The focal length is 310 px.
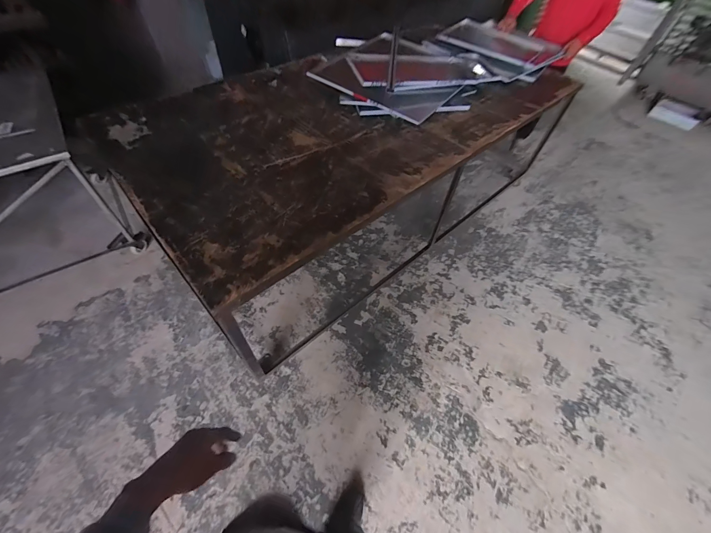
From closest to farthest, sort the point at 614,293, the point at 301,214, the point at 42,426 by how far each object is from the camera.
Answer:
1. the point at 301,214
2. the point at 42,426
3. the point at 614,293

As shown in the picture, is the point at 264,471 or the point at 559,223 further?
the point at 559,223

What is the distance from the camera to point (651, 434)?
1307 mm

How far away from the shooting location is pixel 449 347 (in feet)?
5.069

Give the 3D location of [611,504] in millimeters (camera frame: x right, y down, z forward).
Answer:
(974, 905, 1177)

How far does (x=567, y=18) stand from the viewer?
5.617 ft

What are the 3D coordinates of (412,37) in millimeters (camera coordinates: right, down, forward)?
(361, -1442, 1949)

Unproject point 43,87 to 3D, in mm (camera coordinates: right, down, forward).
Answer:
(-1351, -775, 1339)

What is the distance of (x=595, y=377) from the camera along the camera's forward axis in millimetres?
1450

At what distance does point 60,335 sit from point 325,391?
3.957 feet

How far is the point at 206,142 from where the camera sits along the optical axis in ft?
3.915

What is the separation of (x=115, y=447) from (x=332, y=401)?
84.4cm

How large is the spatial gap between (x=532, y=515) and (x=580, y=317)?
94.0 centimetres

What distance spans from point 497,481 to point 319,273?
1.226 metres

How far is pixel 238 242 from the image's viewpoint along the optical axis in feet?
3.110

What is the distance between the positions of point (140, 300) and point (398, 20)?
6.967 feet

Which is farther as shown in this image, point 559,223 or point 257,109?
point 559,223

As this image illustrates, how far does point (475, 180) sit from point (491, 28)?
36.19 inches

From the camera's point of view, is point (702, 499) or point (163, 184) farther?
point (702, 499)

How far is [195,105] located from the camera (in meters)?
1.293

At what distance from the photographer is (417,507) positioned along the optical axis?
3.813 feet

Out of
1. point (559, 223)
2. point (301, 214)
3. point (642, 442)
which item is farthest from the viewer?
point (559, 223)

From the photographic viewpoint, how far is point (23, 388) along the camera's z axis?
1.222m
